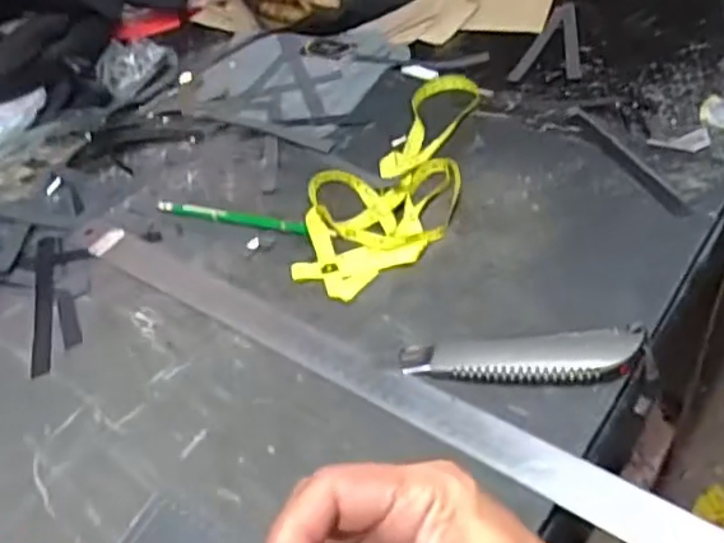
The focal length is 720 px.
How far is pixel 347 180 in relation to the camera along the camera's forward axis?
23.16 inches

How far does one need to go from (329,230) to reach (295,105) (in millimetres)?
188

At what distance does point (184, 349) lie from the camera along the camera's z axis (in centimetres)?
50.7

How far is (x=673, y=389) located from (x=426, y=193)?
799 millimetres

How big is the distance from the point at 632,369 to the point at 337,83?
1.316 feet

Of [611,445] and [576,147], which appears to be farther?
[611,445]

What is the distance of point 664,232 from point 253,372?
1.006ft

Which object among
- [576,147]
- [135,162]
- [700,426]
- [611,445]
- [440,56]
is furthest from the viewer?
[700,426]

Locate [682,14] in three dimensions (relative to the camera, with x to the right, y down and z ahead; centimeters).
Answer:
(33.9, -27.2, 74.9)

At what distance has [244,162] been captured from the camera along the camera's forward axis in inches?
25.38

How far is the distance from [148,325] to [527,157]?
326mm

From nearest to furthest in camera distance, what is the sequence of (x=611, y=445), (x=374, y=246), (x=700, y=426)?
(x=374, y=246)
(x=611, y=445)
(x=700, y=426)

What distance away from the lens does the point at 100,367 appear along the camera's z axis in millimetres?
509

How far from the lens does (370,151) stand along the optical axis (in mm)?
633

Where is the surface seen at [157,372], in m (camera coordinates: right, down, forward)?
(-0.138, 0.069, 0.495)

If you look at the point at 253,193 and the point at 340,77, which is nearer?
the point at 253,193

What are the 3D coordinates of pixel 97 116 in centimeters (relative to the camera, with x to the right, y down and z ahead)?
(-26.6, -15.6, 73.9)

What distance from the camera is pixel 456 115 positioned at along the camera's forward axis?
0.639 m

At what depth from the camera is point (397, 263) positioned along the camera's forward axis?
0.527m

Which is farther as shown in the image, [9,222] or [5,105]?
[5,105]

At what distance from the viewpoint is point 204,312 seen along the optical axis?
1.733 ft

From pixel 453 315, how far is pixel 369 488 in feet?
0.796

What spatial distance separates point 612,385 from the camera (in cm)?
42.8
